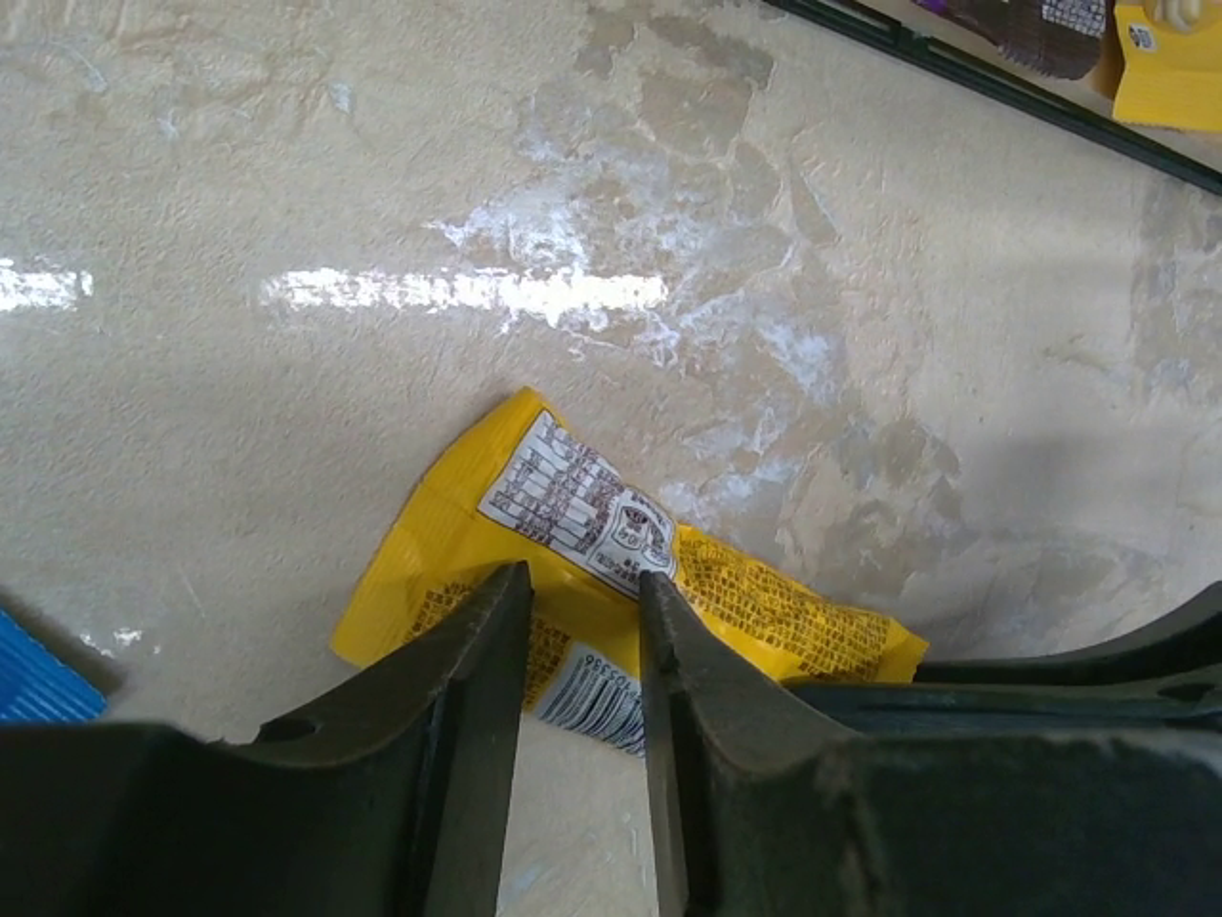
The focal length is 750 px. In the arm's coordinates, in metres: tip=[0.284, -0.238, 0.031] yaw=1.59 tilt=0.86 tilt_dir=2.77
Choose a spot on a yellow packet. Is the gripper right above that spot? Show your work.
Yellow packet: at (516, 491)
Where the gripper would land: (572, 581)
Offset right in the picture ~ -0.011 m
Offset up in the picture ~ 0.018 m
Picture right, in the arm's axes = (cos(yaw), sin(yaw)) = (cos(1.59), sin(1.59)) = (-0.019, 1.000)
Picture up, in the arm's axes = (-sin(yaw), cos(yaw)) = (-1.000, -0.019)
Move = offset right * picture right + offset up * picture up = -0.011 * (-0.019, 1.000) + 0.018 * (-1.000, -0.019) = (-0.018, -0.011) m
Target = tip + move = (0.284, -0.238) + (-0.018, -0.011) = (0.266, -0.249) m
Distance to move = sqrt((-0.018)**2 + (-0.011)**2) = 0.021 m
Lined up (within 0.02 m)? 0.021 >= 0.02, so no
